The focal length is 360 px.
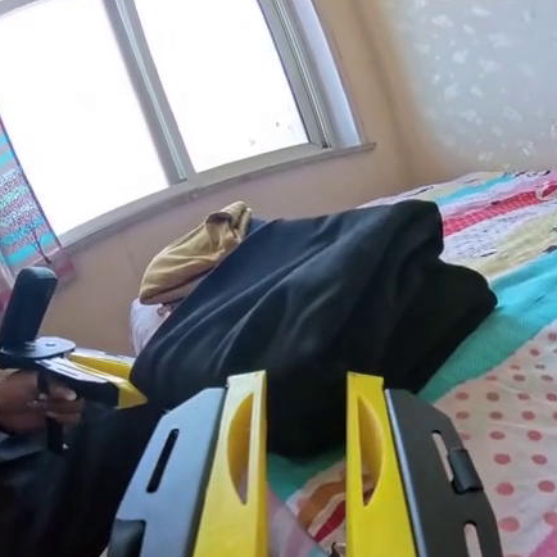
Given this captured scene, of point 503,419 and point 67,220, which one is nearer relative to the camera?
point 503,419

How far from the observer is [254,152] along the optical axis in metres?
2.014

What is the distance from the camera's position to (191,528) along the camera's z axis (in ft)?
0.196

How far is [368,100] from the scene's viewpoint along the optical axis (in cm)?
203.4

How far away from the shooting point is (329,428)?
0.681ft

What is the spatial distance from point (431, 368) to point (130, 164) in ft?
5.889

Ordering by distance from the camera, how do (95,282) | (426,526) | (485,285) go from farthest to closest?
(95,282), (485,285), (426,526)

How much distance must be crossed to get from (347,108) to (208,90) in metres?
0.760

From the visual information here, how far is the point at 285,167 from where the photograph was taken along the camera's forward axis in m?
1.862

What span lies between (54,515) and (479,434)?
47.3 cm

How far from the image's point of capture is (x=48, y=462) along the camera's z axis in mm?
378

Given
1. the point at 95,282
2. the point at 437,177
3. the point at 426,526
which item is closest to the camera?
the point at 426,526

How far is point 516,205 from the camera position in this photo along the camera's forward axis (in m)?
0.841

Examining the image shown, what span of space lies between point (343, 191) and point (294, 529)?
196.9cm

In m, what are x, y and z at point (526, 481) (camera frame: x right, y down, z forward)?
(0.130, 0.095, 0.135)

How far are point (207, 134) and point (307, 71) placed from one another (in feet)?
2.425

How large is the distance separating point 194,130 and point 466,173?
1.450 m

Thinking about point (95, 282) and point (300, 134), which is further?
point (300, 134)

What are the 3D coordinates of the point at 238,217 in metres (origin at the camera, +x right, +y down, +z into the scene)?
(-0.096, -0.148, 0.877)

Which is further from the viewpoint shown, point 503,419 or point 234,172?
point 234,172

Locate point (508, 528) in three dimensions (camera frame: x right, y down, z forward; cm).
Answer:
(10.6, 10.5, 11.3)

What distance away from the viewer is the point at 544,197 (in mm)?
873

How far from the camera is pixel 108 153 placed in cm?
165.4
